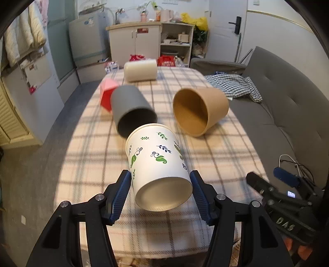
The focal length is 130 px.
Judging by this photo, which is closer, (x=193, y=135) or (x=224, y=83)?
(x=193, y=135)

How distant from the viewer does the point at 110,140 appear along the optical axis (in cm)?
22.6

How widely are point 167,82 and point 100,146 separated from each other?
0.289 metres

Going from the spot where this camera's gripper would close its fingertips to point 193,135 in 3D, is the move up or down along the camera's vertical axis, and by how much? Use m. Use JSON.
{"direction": "up", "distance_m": 0.045}

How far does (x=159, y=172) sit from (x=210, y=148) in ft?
0.513

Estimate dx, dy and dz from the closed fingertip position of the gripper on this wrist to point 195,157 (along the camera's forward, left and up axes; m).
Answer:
(0.077, -0.060, 0.006)

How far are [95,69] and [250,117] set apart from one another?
6.288 feet

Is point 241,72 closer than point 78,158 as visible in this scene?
No

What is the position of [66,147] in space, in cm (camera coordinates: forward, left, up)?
(81.3, 74.2, -5.8)

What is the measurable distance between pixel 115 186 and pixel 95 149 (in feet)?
0.498

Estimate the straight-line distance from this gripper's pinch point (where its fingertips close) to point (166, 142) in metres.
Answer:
0.034

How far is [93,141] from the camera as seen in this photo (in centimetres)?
22.3

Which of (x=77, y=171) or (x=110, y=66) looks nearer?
(x=77, y=171)

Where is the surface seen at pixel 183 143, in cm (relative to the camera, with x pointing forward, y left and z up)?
(22.6, -4.3, -0.5)

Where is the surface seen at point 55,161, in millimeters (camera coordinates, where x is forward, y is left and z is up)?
(728, 816, -158)

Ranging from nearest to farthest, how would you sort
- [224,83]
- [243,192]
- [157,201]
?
1. [157,201]
2. [243,192]
3. [224,83]

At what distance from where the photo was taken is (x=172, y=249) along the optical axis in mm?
117

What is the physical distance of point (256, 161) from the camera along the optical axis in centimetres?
19.9

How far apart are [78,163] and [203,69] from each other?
1076mm

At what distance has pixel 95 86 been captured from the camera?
146.0cm

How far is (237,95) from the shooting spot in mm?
716

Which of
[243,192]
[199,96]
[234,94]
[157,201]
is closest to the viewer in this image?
[157,201]

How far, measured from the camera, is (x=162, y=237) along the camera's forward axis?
0.128 m

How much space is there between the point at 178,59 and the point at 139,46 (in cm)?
58.8

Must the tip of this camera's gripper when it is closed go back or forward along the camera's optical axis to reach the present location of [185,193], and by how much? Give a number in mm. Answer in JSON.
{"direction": "back", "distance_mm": 28}

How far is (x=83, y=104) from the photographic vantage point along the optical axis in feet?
3.894

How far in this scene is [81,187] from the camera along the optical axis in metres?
0.164
